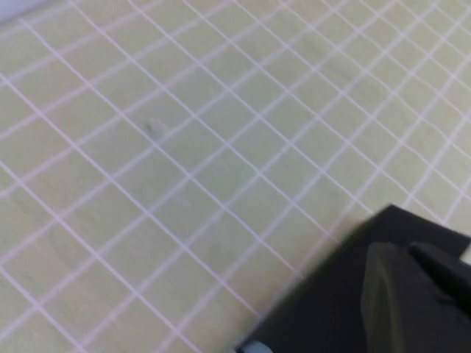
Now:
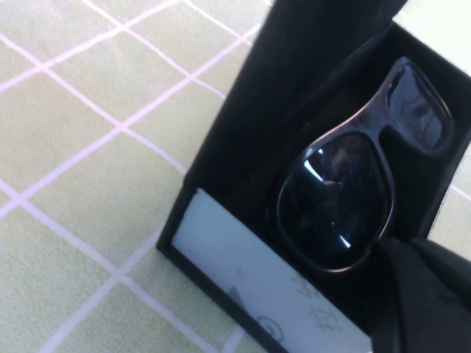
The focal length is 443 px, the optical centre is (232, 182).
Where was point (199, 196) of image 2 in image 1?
out of view
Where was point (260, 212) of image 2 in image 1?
out of view
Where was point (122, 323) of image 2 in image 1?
out of view
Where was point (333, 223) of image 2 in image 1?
out of view
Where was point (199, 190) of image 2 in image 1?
out of view
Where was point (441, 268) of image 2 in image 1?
on the gripper
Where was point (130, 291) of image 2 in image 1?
out of view
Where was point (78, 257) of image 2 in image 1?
out of view
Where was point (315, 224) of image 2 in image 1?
out of view
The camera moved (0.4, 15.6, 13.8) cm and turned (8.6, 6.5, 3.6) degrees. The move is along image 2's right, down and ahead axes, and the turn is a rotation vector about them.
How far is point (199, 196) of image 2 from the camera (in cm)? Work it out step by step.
In image 1: out of view, so can't triangulate
Depth by eye ≈ 12.7 cm
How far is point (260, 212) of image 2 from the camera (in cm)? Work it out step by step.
In image 1: out of view, so can't triangulate
Depth by eye ≈ 16.0 cm
